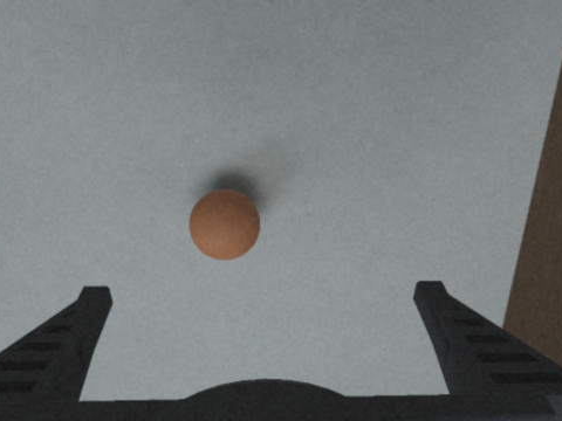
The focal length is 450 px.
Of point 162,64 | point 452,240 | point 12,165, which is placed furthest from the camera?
point 452,240

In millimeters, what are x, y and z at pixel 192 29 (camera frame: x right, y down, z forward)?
(-43, -87, 215)

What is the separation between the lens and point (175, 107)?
0.234 m

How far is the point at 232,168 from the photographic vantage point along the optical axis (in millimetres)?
254

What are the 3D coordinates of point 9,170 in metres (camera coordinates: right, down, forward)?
(-0.152, -0.023, 0.246)

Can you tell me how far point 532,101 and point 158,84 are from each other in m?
0.199

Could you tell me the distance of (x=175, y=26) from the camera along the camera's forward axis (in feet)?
0.700

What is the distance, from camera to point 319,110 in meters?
0.240

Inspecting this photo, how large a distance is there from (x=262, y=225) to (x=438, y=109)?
0.392 feet

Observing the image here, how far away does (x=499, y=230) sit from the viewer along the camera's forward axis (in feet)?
0.948

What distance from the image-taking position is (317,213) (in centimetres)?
27.4

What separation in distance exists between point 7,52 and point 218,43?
10.3cm

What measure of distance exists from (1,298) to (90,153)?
0.131 meters

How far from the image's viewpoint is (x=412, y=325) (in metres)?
0.329

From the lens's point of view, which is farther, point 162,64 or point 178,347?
point 178,347

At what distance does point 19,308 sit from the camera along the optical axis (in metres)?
0.298

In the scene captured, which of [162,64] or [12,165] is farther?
[12,165]
